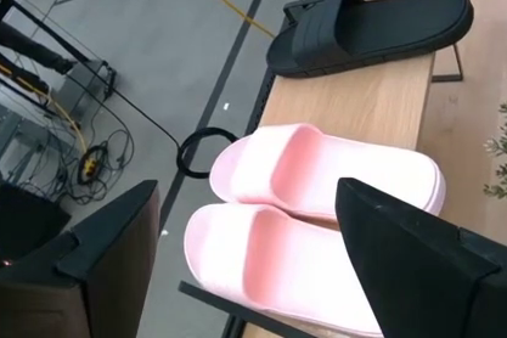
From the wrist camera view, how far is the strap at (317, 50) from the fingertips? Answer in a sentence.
The strap at (317, 50) sits 15.9 inches from the gripper's fingertips.
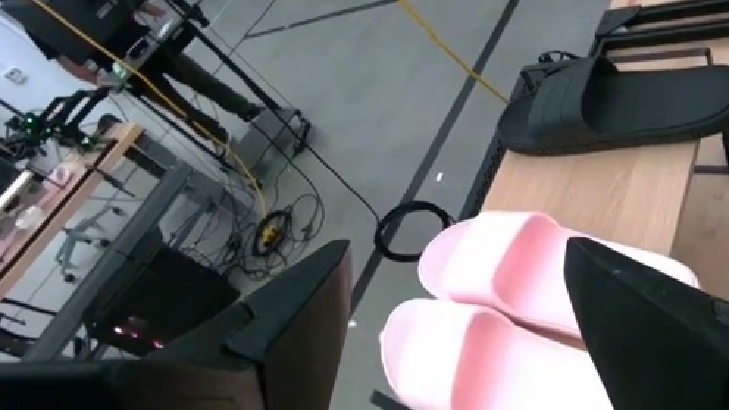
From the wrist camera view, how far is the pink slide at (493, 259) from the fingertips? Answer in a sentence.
The pink slide at (493, 259) sits 12.3 inches from the gripper's fingertips.
